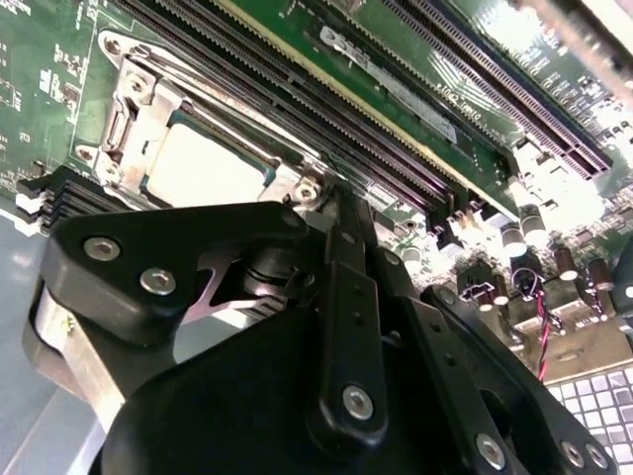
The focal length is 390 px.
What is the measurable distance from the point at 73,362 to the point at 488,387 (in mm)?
94

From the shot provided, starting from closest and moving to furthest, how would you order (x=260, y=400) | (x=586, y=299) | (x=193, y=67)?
(x=260, y=400) → (x=193, y=67) → (x=586, y=299)

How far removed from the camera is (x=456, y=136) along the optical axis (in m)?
0.114

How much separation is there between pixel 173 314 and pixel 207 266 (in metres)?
0.024

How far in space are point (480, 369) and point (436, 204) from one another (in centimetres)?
6.7

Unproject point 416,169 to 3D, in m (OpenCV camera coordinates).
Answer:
(0.036, -0.023, 0.139)

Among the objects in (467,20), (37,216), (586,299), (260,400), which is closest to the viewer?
(260,400)

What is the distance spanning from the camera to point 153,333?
0.073m

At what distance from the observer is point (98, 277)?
70 millimetres

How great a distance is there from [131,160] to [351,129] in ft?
0.293

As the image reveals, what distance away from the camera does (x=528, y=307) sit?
17.5cm

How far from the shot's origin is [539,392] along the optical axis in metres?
0.093

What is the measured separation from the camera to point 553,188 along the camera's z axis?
0.139 metres

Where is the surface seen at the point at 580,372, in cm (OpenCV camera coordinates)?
(10.8, 5.6, 15.8)

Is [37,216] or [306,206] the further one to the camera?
[37,216]

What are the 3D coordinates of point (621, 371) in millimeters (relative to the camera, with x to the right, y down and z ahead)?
(117, 52, 148)

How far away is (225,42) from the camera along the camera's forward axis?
0.118m

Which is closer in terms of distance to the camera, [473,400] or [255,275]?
[473,400]

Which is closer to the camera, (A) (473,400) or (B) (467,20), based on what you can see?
(A) (473,400)

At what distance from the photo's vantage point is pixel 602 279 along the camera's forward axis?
154mm

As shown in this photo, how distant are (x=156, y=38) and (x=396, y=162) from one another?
0.089 metres

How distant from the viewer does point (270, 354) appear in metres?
0.074

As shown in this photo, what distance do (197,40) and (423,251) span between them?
0.121 meters
